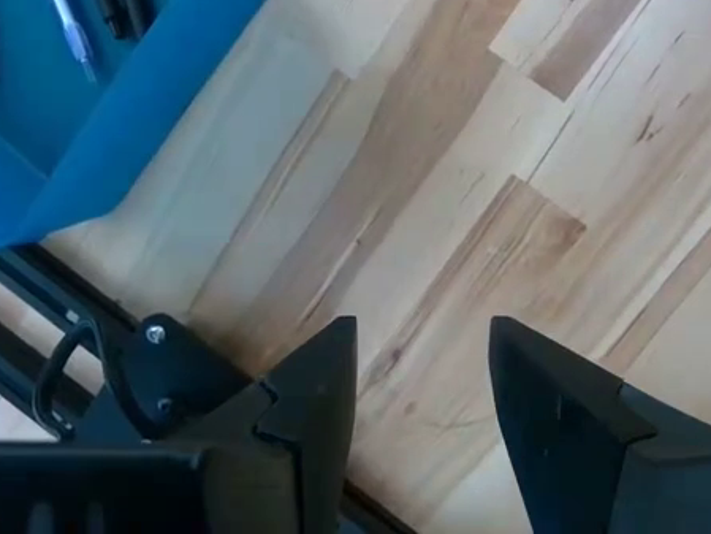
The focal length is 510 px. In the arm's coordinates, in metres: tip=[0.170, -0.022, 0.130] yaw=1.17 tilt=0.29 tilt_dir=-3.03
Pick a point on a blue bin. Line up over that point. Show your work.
Blue bin: at (21, 151)
Where the gripper would land: (450, 264)
Gap right in the picture ≈ -0.236 m
Gap up in the picture ≈ 0.060 m
Picture right, in the arm's axes = (cos(yaw), sin(yaw)) = (cos(1.17), sin(1.17)) = (0.390, 0.921)
Picture up, in the arm's axes = (-sin(yaw), cos(yaw)) = (-0.921, 0.390)
Move = gap right * picture right + gap up * picture up = -0.236 * (0.390, 0.921) + 0.060 * (-0.921, 0.390) = (-0.147, -0.194) m
Target = tip + move = (0.170, -0.022) + (-0.147, -0.194) = (0.023, -0.216) m
Distance to move = sqrt((-0.147)^2 + (-0.194)^2) = 0.243 m
Lined up to begin with (within 0.02 m)? 0.243 >= 0.02, so no
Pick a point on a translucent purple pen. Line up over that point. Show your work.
Translucent purple pen: at (76, 40)
Where the gripper would land: (450, 264)
Gap right in the picture ≈ -0.192 m
Gap up in the picture ≈ 0.114 m
Picture right, in the arm's axes = (cos(yaw), sin(yaw)) = (cos(1.17), sin(1.17)) = (0.390, 0.921)
Picture up, in the arm's axes = (-sin(yaw), cos(yaw)) = (-0.921, 0.390)
Move = gap right * picture right + gap up * picture up = -0.192 * (0.390, 0.921) + 0.114 * (-0.921, 0.390) = (-0.180, -0.132) m
Target = tip + move = (0.170, -0.022) + (-0.180, -0.132) = (-0.010, -0.154) m
Distance to move = sqrt((-0.180)^2 + (-0.132)^2) = 0.223 m
Lined up to begin with (within 0.02 m)? 0.223 >= 0.02, so no
